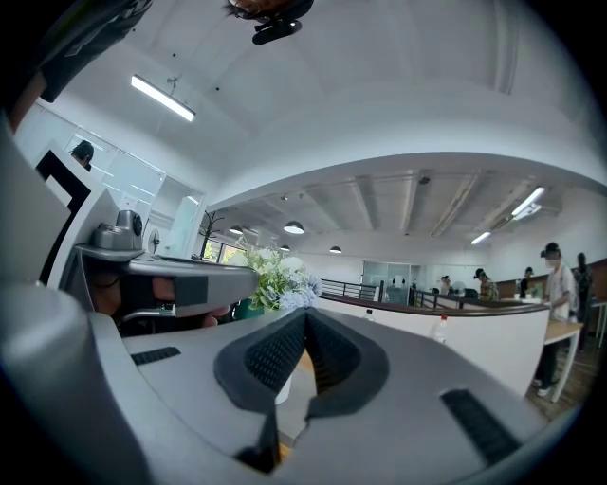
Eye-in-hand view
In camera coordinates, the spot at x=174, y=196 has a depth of 2.821 metres.
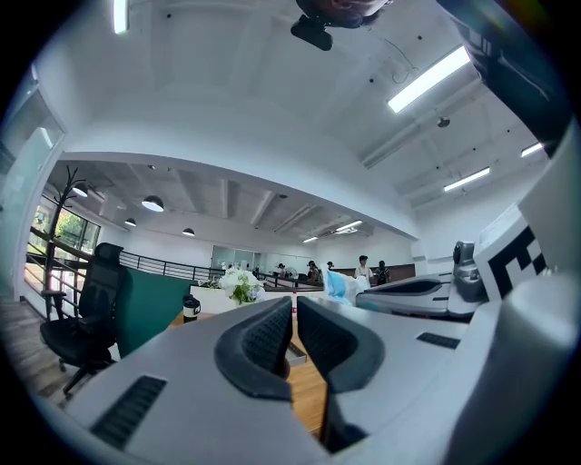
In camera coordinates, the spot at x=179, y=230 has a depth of 5.023 metres.
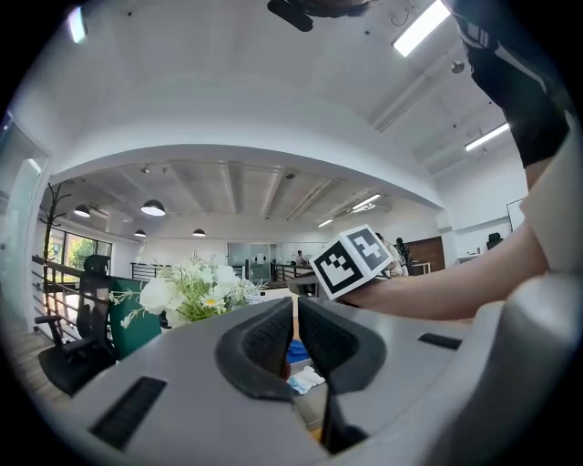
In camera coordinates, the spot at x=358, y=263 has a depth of 0.146 metres.
